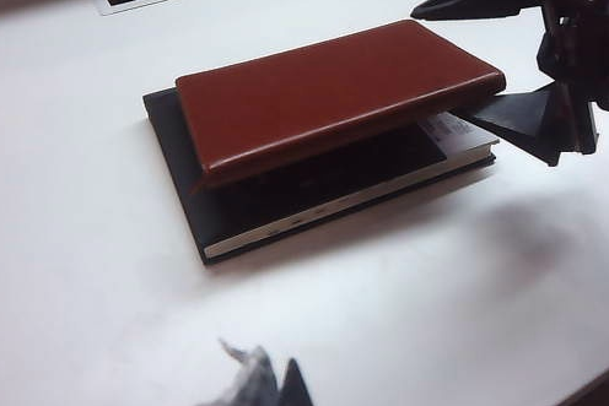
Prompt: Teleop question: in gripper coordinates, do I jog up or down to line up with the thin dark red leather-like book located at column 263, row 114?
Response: The gripper should go down.

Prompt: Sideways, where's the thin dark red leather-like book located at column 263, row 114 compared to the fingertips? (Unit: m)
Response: That's 0.043 metres left.

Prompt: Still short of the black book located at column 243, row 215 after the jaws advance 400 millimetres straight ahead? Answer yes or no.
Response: No.

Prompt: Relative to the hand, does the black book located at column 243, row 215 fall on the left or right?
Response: Left, I think.

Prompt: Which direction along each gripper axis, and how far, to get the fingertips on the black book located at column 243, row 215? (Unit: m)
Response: It's 0.052 metres left, 0.142 metres down and 0.250 metres forward in the gripper's frame.

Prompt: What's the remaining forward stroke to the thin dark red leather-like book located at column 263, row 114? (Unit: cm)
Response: Estimated 31.0 centimetres.

